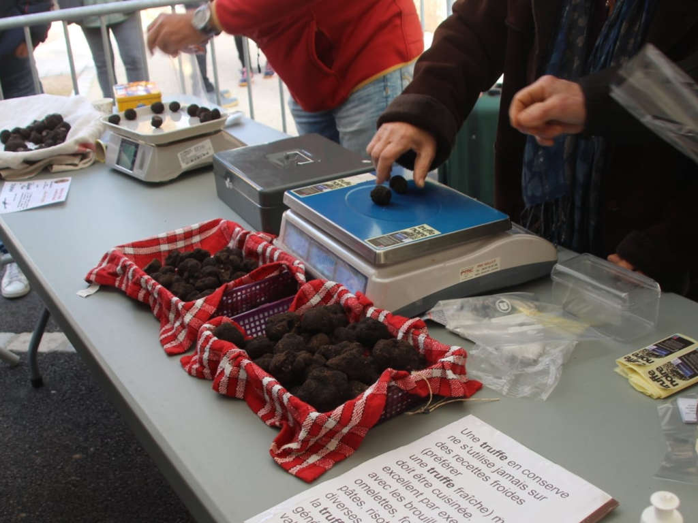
How long is the pile of truffle at pixel (324, 353) in reality, in meters? Digits only.
0.25

Give the true size of the white weighing scale at pixel (407, 244) along its longest axis. Use meters. Digits only.
0.37

Work out how long the blue weighing platform at pixel (395, 219) is. Use meters. Digits only.
0.31

i need the depth for the white weighing scale at pixel (407, 244)
Use meters. Digits only.
1.28

